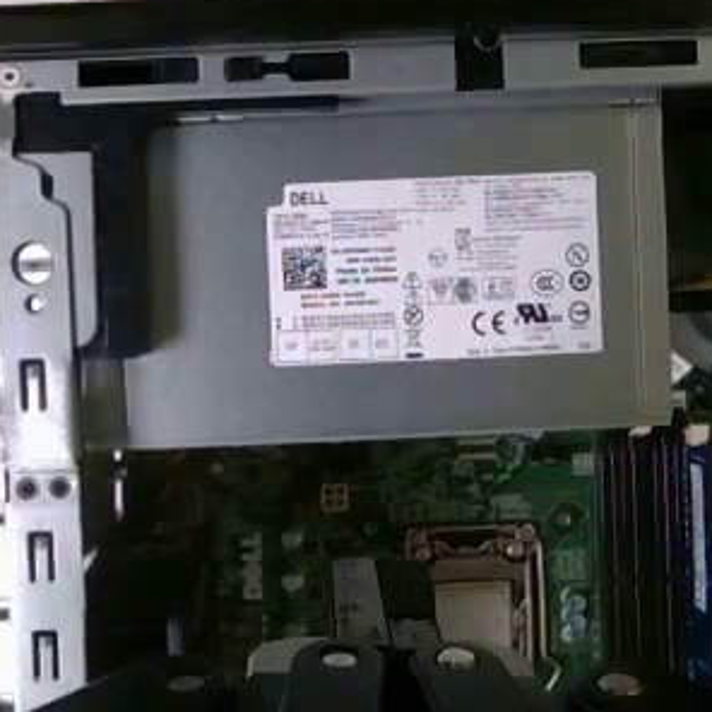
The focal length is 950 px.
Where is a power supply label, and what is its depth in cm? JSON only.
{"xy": [463, 265], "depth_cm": 22.4}
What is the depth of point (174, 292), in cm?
22.2
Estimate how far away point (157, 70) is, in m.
0.212
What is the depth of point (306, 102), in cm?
21.7
